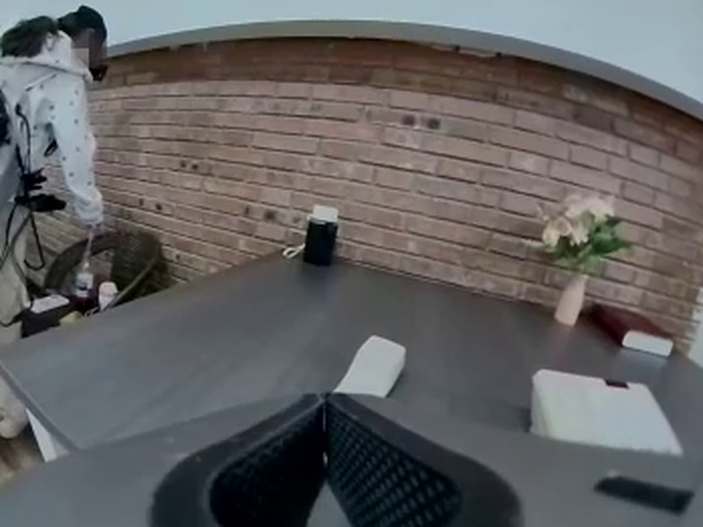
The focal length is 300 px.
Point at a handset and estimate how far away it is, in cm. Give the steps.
Position in the image: (370, 366)
Edge pixels: (351, 359), (395, 385)
Size in the image = sqrt((395 - 351)^2 + (385 - 359)^2) = 51 px
Physical size ≈ 5.5 cm
Depth = focal length * physical size / size in the image = 300 * 5.5 / 51 = 32.4 cm
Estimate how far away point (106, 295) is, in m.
0.952
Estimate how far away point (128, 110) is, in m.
1.154
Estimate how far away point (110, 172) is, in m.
1.221
